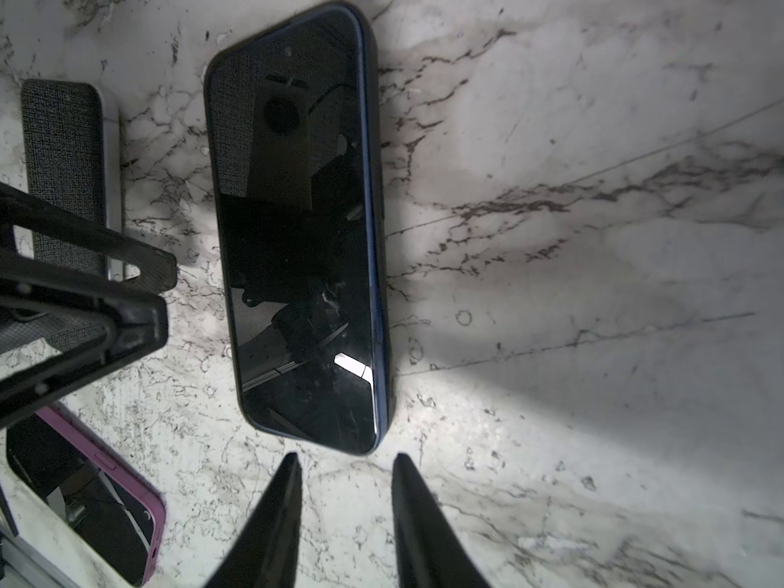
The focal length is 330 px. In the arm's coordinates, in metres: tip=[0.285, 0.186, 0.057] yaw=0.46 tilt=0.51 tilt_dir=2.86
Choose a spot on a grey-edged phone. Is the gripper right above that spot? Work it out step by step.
Grey-edged phone: pixel (64, 169)
Going straight down, the gripper lands at: (376, 419)
Offset right in the picture ≈ -0.173 m
Offset up in the picture ≈ 0.098 m
Picture right, in the arm's axes = (cos(yaw), sin(yaw)) = (cos(0.46), sin(0.46)) = (0.896, 0.444)
Picture up, in the arm's axes = (-sin(yaw), cos(yaw)) = (-0.444, 0.896)
Move = offset right × picture right + offset up × picture up = -0.173 × (0.896, 0.444) + 0.098 × (-0.444, 0.896) = (-0.199, 0.011) m
Target = tip + move = (0.285, 0.186) + (-0.199, 0.011) = (0.086, 0.197) m
Distance to move = √((-0.199)² + 0.011²) = 0.199 m
Lined up (within 0.02 m)? 0.199 ≥ 0.02, so no
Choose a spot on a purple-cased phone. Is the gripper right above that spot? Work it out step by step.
Purple-cased phone: pixel (92, 492)
Going straight down, the gripper lands at: (376, 419)
Offset right in the picture ≈ -0.194 m
Offset up in the picture ≈ -0.090 m
Picture right, in the arm's axes = (cos(yaw), sin(yaw)) = (cos(0.46), sin(0.46)) = (0.896, 0.444)
Picture up, in the arm's axes = (-sin(yaw), cos(yaw)) = (-0.444, 0.896)
Move = offset right × picture right + offset up × picture up = -0.194 × (0.896, 0.444) + (-0.090) × (-0.444, 0.896) = (-0.134, -0.167) m
Target = tip + move = (0.285, 0.186) + (-0.134, -0.167) = (0.151, 0.019) m
Distance to move = √((-0.134)² + (-0.167)²) = 0.214 m
Lined up (within 0.02 m)? 0.214 ≥ 0.02, so no
